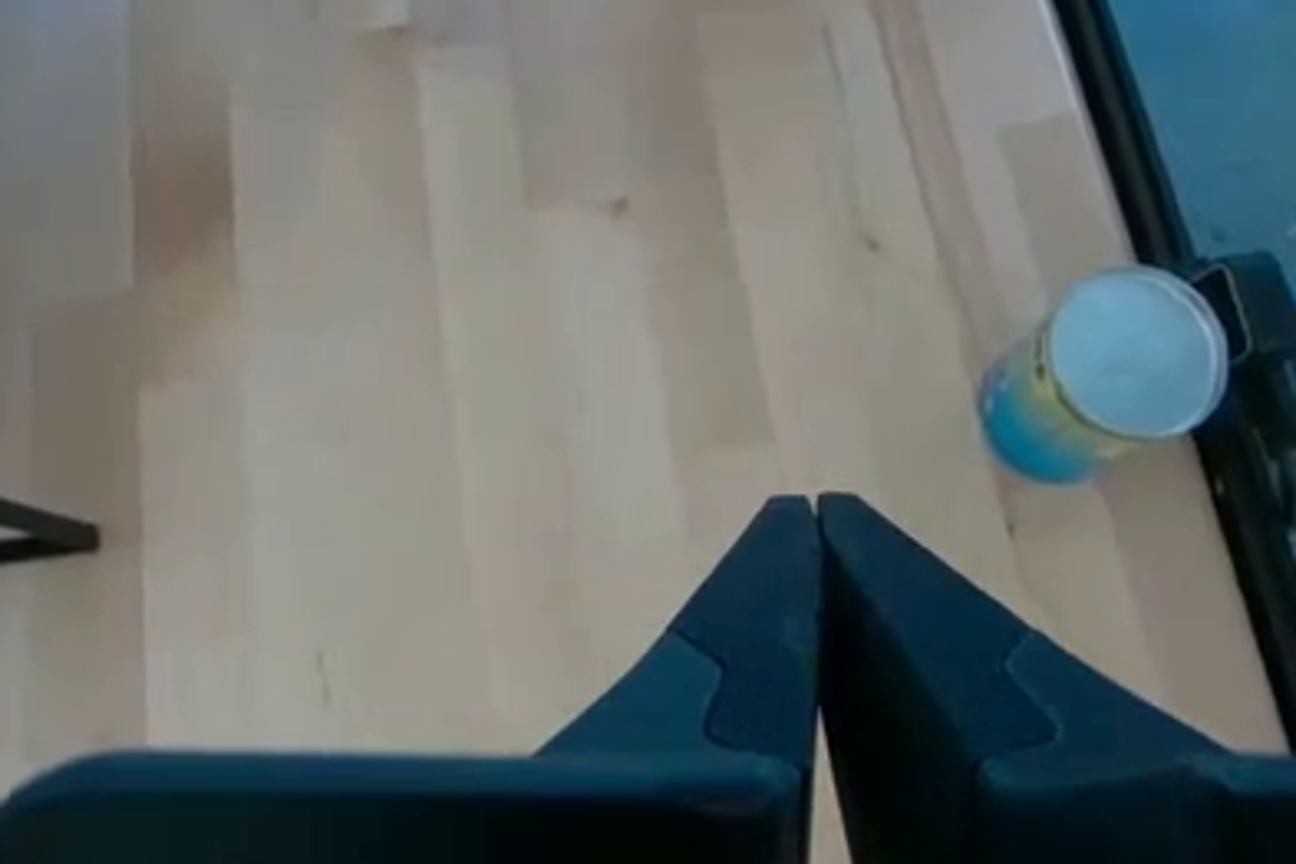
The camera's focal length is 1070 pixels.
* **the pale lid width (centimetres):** 6.6
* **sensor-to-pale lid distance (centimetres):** 39.3
